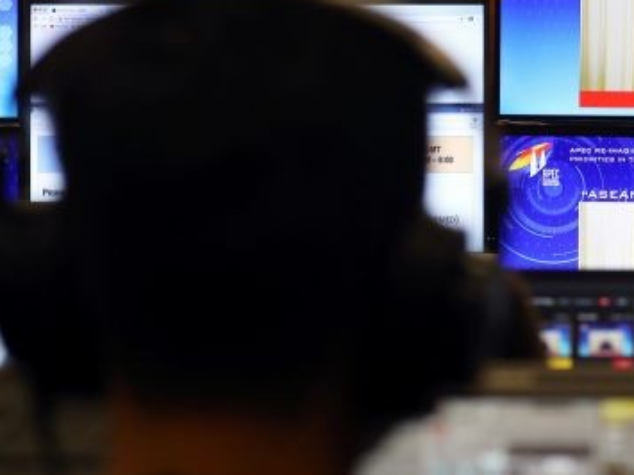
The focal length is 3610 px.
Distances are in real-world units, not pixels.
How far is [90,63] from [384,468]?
5.26ft

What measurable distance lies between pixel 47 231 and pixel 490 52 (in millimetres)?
8239

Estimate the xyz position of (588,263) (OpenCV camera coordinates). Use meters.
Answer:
(0.77, 0.07, 10.26)

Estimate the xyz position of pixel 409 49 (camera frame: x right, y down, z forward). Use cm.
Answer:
(5, -9, 178)

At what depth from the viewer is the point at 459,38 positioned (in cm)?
1005

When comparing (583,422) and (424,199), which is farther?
(583,422)

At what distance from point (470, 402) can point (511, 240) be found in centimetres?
688

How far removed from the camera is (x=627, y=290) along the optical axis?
17.1 ft

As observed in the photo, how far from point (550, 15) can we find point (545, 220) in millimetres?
578

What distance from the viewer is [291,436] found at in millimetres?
1616

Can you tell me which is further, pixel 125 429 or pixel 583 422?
pixel 583 422

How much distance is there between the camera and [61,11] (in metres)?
10.2

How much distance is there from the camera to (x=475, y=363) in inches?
82.8

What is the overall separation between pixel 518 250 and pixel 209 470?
8.64 metres

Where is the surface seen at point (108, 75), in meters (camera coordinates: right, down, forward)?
(-0.10, -0.07, 1.66)

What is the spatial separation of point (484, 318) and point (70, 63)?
0.51m

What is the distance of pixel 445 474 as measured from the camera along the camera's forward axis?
3.26 metres

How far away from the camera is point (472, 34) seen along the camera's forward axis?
10.1 m

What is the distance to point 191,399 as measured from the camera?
1625 millimetres

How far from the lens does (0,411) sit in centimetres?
333
